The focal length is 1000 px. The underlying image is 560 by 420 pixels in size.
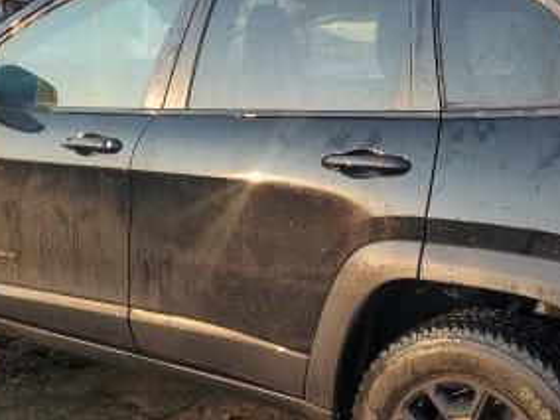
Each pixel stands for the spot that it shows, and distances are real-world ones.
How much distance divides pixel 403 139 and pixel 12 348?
2.74 m

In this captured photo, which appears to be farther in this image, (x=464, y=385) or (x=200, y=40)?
(x=200, y=40)

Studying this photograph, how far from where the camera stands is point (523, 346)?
255cm

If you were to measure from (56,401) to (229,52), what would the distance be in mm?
1753

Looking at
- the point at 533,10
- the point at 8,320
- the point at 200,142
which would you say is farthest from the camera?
the point at 8,320

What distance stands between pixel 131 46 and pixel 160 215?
704 millimetres

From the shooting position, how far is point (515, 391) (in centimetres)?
255

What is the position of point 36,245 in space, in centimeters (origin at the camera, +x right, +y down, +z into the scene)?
(-87, 13, 364)

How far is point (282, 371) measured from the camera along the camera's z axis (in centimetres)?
305

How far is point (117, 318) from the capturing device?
3438 millimetres

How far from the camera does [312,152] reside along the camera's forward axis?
2871 millimetres

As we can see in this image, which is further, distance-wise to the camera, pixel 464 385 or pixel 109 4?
pixel 109 4

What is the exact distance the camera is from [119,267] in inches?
133

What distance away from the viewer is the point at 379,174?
2.74 m

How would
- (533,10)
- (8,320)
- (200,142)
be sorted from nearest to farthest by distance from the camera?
(533,10) → (200,142) → (8,320)

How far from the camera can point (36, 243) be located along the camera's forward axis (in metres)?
3.64

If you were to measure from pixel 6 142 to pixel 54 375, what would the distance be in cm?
122

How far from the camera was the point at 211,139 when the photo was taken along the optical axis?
313 centimetres

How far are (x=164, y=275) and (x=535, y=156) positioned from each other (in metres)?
1.32

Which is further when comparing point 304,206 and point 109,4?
point 109,4

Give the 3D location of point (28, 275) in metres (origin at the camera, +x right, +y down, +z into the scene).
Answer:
(-0.91, 0.24, 3.70)

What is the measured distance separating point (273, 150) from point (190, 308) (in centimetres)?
61

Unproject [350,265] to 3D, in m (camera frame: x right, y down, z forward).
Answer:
(0.20, 0.16, 2.79)
